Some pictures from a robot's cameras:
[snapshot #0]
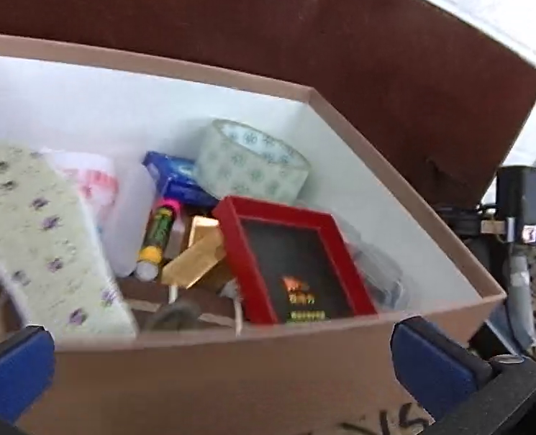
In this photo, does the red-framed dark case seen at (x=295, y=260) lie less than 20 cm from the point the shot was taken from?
no

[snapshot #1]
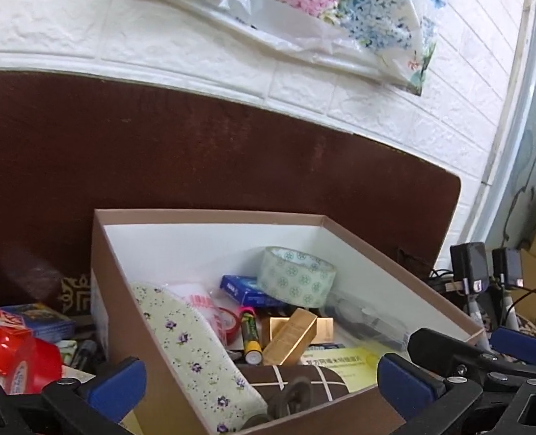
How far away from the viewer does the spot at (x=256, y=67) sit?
41.0 cm

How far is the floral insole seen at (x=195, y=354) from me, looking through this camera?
27.7 cm

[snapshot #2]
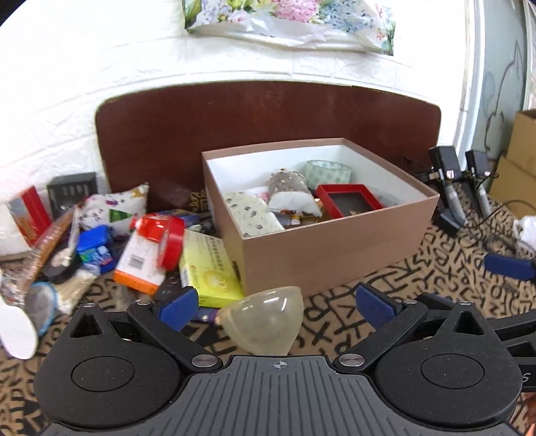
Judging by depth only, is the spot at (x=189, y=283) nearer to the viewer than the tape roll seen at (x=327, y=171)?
yes

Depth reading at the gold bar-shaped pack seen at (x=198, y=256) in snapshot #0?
35.6 cm

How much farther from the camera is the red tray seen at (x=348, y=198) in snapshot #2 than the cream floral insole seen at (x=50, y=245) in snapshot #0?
11.4 cm

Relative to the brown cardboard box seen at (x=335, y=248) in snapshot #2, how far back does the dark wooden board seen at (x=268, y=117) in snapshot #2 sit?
16.3 cm

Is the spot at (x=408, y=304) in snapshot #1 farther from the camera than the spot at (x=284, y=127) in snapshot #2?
no

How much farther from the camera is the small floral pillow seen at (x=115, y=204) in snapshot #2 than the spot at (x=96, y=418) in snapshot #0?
16.1 cm

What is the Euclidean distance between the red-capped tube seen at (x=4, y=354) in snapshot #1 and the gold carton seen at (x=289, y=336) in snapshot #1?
26.1 cm

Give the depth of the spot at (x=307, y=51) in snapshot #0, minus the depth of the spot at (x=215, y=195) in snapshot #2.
14.0 cm

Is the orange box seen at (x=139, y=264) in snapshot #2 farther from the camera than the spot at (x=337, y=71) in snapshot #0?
no

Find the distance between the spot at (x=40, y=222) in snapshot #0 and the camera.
30.1 cm

